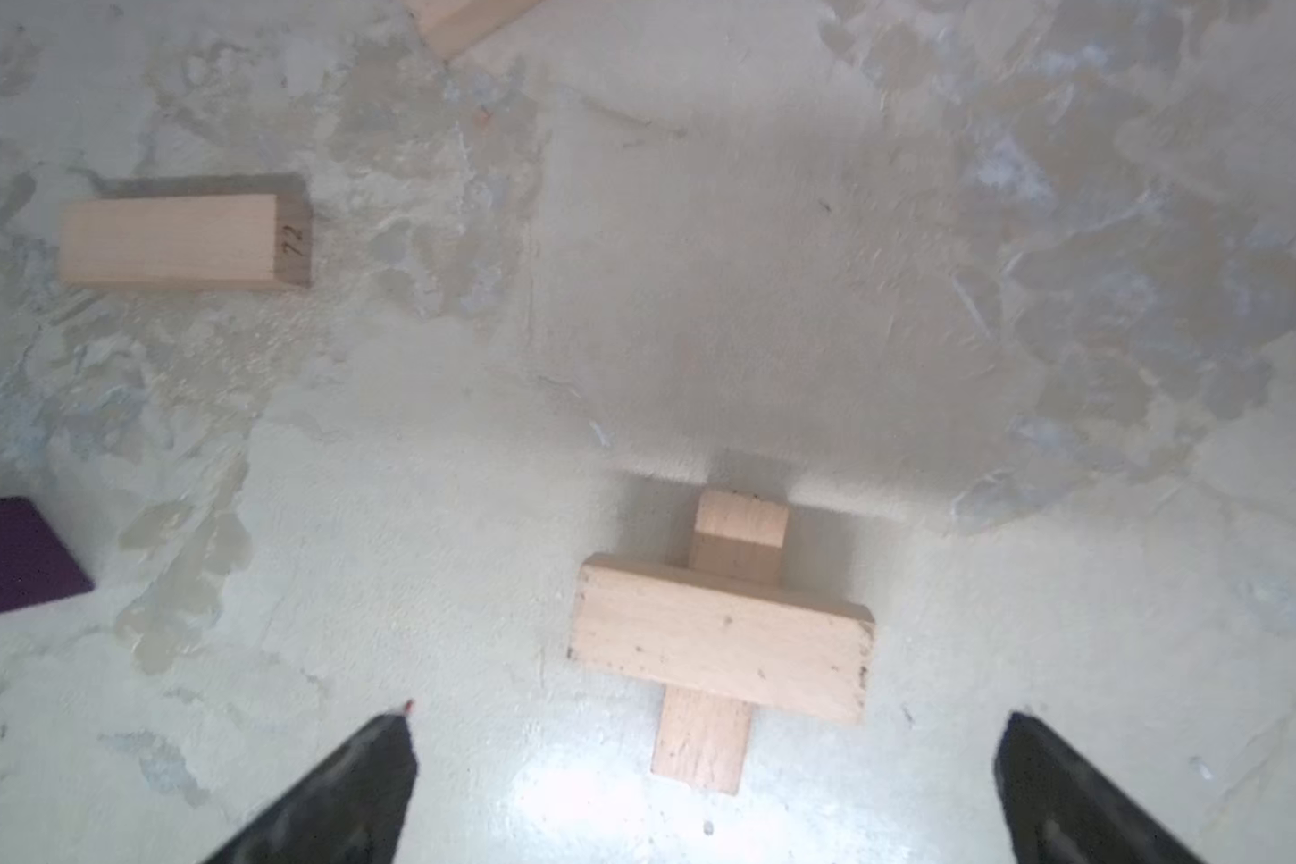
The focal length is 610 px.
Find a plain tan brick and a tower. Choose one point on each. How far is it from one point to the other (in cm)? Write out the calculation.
Plain tan brick: pixel (179, 242), depth ~ 18.6 cm
Tower: pixel (722, 640), depth ~ 15.0 cm
Offset in the image plane ~ 19.6 cm
Depth offset = 18.6 - 15.0 = 3.6 cm
Total distance = sqrt(offset in the image plane**2 + depth offset**2) = sqrt(19.6**2 + 3.6**2) = 19.9 cm
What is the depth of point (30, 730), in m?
0.20
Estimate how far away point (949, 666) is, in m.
0.17
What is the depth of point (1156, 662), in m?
0.17
